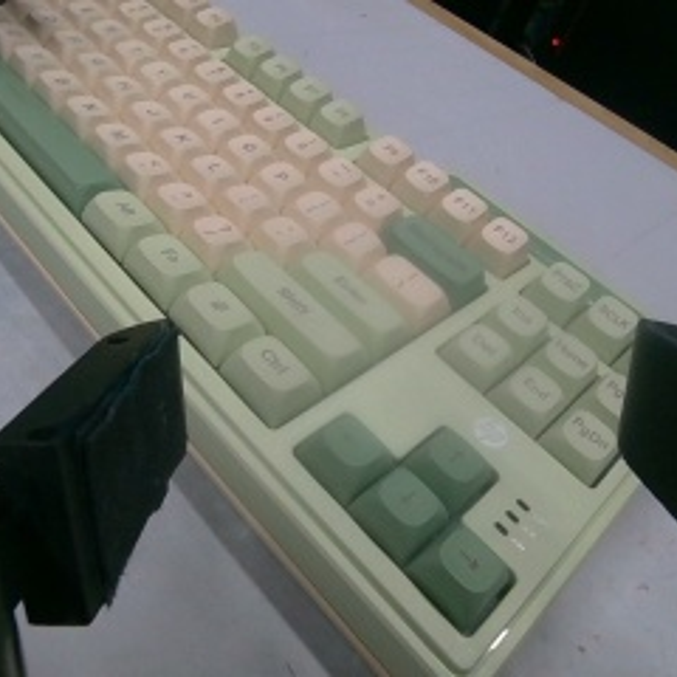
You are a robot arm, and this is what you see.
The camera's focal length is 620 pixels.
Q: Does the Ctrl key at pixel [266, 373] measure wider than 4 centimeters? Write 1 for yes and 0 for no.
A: 0
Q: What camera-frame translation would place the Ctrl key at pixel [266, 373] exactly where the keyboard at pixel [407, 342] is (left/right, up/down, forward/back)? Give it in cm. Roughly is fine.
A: right: 4 centimeters, up: 1 centimeter and forward: 3 centimeters
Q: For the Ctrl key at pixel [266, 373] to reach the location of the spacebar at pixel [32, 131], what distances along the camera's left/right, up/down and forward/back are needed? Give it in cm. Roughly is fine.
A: left: 8 centimeters, up: 8 centimeters and forward: 4 centimeters
